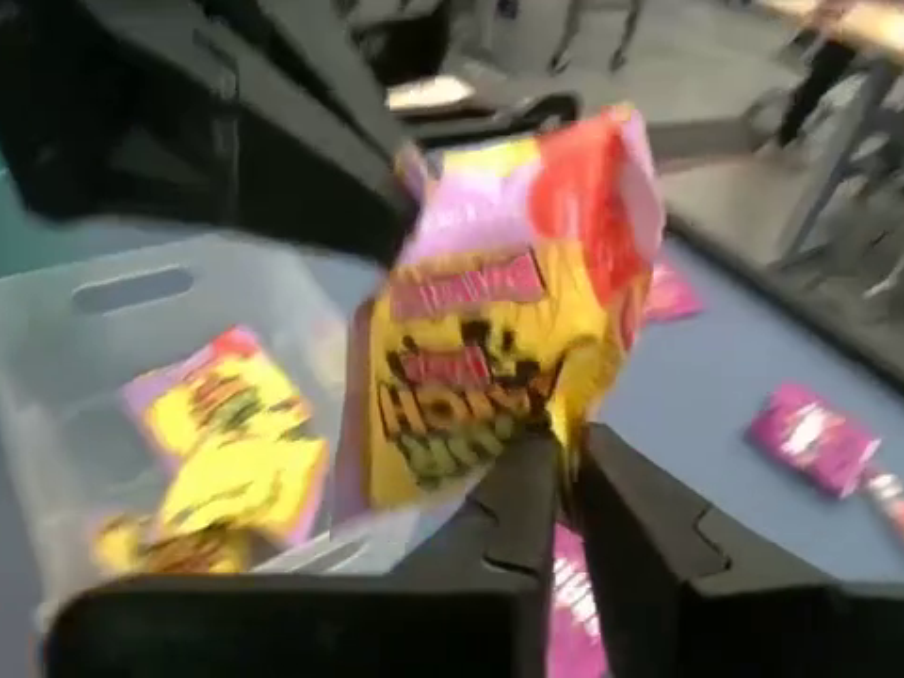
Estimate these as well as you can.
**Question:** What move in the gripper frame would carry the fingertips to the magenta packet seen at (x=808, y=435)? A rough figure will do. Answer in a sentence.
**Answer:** Go 18 centimetres right, 14 centimetres down and 26 centimetres forward.

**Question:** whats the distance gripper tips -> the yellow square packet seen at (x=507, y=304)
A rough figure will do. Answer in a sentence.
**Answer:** The gap is 3 centimetres.

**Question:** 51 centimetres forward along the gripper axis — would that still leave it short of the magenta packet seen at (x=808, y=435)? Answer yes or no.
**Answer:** no

